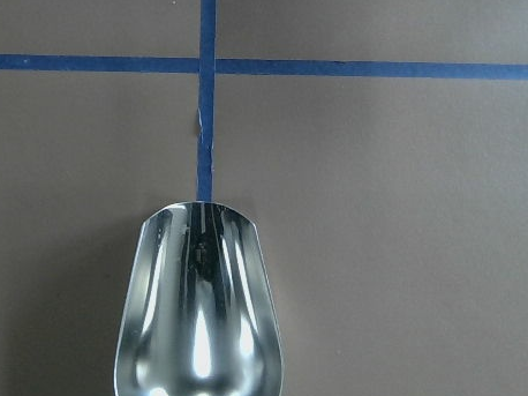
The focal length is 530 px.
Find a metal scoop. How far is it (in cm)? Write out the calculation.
Position in the image: (198, 360)
Opposite edges: (121, 324), (276, 324)
Size in the image = 276 - 121 = 155 px
Actual size: about 9.2 cm
Distance = focal length * actual size / size in the image = 530 * 9.2 / 155 = 31.5 cm
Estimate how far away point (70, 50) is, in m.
0.348
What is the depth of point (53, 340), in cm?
34.4
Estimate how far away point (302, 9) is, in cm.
35.1
